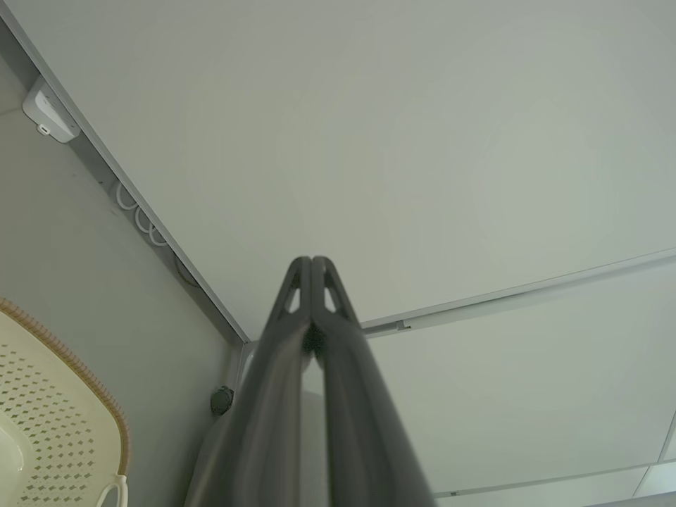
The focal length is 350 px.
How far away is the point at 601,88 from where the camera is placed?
0.575 m

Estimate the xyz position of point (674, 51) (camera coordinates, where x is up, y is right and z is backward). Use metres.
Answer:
(0.325, 0.541, -0.541)

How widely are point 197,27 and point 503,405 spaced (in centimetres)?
127.2

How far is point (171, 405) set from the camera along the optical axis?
0.705 meters

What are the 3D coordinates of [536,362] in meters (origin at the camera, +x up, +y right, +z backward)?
(-0.307, 0.557, -1.001)

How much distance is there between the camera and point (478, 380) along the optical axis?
1.051 meters

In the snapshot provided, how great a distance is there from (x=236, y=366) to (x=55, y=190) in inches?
24.19

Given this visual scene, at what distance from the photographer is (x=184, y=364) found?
2.555 feet

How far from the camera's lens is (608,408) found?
1.130m

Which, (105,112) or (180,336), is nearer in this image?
(105,112)

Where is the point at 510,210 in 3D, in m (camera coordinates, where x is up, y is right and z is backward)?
(0.088, 0.347, -0.711)

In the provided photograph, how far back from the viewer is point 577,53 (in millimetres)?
542

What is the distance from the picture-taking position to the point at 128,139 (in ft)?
1.966

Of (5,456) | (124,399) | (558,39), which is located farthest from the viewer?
(124,399)

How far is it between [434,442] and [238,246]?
3.397 ft

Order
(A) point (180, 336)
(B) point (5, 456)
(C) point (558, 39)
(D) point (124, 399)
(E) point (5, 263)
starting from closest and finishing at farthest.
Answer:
(B) point (5, 456) < (E) point (5, 263) < (C) point (558, 39) < (D) point (124, 399) < (A) point (180, 336)

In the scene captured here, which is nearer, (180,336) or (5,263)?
(5,263)

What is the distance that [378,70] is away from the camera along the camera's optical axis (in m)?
0.547

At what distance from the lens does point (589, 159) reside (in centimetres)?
64.9

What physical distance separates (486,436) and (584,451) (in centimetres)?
39.5

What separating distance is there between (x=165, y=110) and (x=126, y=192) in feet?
0.836

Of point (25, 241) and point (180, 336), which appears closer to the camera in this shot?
point (25, 241)

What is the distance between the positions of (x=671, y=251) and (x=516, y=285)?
335 millimetres
